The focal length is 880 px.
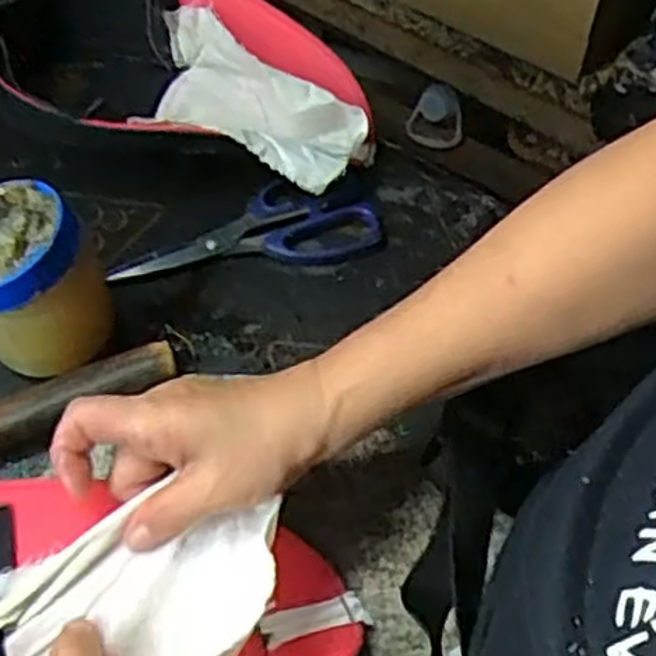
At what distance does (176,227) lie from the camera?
0.59 metres

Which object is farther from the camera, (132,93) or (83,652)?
(132,93)

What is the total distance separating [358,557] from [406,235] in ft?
0.73

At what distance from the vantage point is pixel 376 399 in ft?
1.28

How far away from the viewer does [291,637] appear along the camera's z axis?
1.382 ft

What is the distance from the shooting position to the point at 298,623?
0.42 m

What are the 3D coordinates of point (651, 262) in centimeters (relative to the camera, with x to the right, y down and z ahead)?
(13.4, -2.7, 36.3)

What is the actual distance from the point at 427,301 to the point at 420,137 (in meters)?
0.98

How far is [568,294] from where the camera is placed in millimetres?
373

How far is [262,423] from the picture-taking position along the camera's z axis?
393mm

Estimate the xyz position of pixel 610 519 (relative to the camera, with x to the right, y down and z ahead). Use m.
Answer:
(0.093, 0.063, 0.292)

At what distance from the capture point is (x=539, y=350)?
386mm

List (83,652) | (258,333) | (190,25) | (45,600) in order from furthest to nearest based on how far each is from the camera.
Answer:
(190,25) > (258,333) > (45,600) > (83,652)

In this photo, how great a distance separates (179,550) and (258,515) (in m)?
0.04

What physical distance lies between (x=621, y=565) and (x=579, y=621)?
0.070ft

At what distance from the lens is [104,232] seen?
1.949ft

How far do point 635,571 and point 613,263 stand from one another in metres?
0.14

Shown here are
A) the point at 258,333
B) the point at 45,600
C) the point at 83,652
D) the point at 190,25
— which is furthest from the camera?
the point at 190,25

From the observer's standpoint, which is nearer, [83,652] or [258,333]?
[83,652]

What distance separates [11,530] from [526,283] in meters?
0.27

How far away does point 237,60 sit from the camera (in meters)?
0.64

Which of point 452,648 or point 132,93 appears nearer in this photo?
point 452,648

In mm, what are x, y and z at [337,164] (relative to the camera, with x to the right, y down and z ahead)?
(6, -106, 565)
